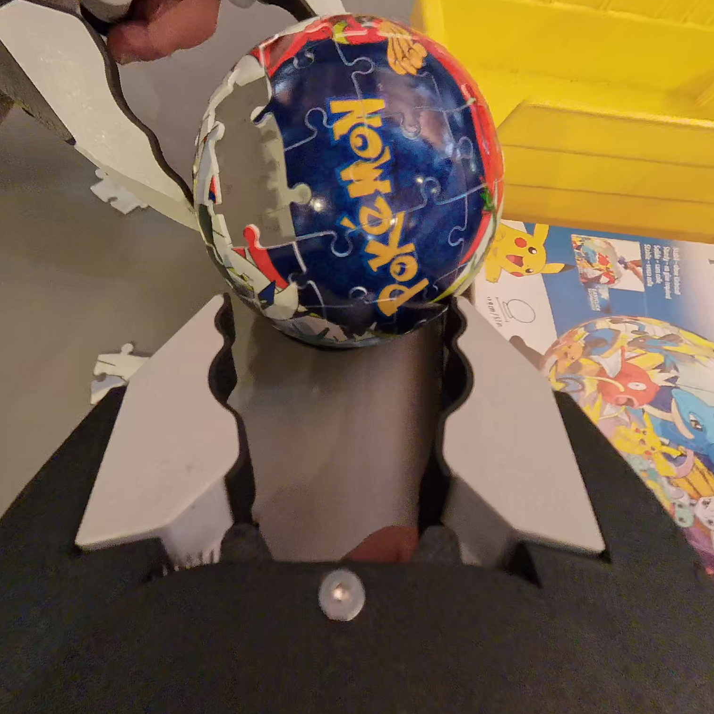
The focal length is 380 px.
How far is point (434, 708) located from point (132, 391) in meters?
0.079

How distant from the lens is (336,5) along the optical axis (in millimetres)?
142

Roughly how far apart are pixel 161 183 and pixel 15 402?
0.430ft

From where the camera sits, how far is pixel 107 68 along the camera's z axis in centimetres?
12.6

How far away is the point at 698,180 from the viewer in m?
0.207

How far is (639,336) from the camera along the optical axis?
0.186 meters

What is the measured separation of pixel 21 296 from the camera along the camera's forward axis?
0.646ft

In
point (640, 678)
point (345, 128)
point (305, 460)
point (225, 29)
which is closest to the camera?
point (640, 678)

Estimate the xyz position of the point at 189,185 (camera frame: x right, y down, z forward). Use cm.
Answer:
(-11.2, -11.5, 24.0)

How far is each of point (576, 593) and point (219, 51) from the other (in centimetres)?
39.7

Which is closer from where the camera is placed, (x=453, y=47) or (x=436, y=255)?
(x=436, y=255)

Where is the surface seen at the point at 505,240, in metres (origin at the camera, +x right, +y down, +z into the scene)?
(0.077, -0.062, 0.199)

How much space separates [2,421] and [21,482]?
3.2 centimetres

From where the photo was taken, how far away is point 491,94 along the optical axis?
1.037 ft

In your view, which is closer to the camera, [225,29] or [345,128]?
[345,128]

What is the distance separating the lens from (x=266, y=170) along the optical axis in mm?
108

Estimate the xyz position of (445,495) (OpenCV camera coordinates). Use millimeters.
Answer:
(16, 26, 75)

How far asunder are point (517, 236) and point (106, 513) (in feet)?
0.678

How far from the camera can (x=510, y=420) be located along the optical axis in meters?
0.084

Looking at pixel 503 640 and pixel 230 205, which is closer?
pixel 503 640

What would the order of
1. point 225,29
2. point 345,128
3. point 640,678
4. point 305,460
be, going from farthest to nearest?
1. point 225,29
2. point 305,460
3. point 345,128
4. point 640,678

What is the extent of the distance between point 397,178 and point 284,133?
0.115 ft

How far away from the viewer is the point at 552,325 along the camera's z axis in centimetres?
18.3
